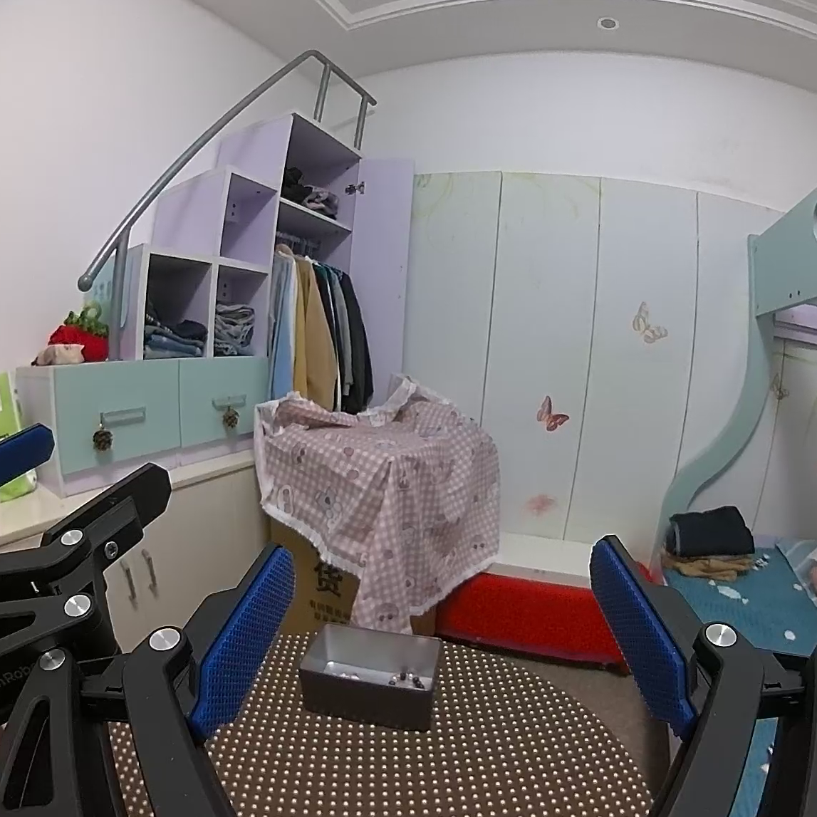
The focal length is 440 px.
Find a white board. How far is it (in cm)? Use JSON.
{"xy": [649, 233], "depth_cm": 141.0}
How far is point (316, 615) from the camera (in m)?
1.26
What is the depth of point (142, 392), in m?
0.91
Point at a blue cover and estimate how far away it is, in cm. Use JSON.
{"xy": [771, 604], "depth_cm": 101.4}
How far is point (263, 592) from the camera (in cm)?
9.7
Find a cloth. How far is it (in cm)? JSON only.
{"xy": [392, 491], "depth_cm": 105.9}
